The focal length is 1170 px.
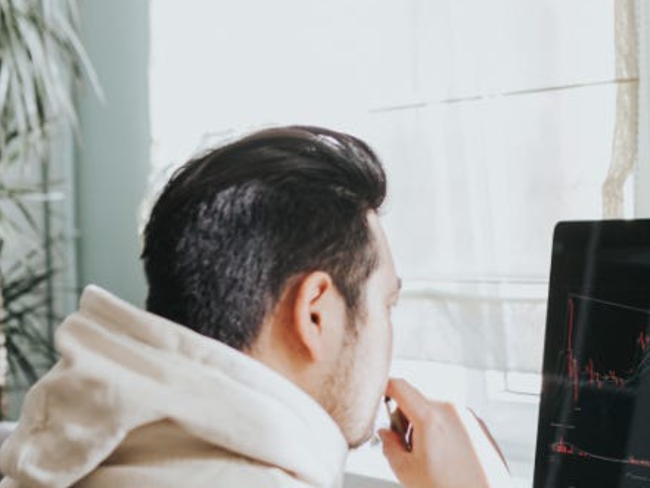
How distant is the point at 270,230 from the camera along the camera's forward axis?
1.05 m

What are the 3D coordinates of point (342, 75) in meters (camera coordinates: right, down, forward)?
(0.04, -0.36, 2.52)

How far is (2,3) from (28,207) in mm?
770

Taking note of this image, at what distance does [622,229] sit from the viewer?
144cm

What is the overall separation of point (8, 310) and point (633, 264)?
2.31 m

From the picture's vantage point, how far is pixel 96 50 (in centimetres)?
348

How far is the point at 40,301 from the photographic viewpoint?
11.4ft

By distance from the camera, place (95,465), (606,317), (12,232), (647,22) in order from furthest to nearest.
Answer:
(12,232), (647,22), (606,317), (95,465)

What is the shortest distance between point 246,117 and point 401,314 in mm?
709

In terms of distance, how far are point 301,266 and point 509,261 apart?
1119 mm

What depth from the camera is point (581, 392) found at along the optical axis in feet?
4.79

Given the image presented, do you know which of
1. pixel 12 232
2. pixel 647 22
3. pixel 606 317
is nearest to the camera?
pixel 606 317

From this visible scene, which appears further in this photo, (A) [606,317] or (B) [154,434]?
(A) [606,317]

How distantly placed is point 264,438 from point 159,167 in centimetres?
225

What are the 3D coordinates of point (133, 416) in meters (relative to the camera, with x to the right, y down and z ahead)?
(-0.14, 0.13, 0.90)

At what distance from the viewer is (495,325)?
84.7 inches

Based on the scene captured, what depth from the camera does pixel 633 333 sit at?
4.59 ft

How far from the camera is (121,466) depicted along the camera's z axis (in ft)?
3.02

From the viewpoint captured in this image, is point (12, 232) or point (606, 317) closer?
point (606, 317)

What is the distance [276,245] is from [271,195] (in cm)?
5

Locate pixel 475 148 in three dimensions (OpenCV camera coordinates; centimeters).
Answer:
(28, -18, 218)

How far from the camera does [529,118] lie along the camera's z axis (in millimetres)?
2064
